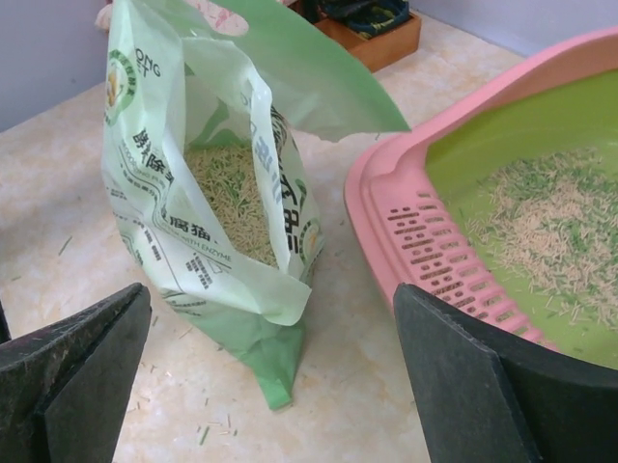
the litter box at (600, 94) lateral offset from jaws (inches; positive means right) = 12
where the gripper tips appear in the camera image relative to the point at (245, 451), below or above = above
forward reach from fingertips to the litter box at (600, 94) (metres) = 0.28
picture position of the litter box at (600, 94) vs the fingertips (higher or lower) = higher
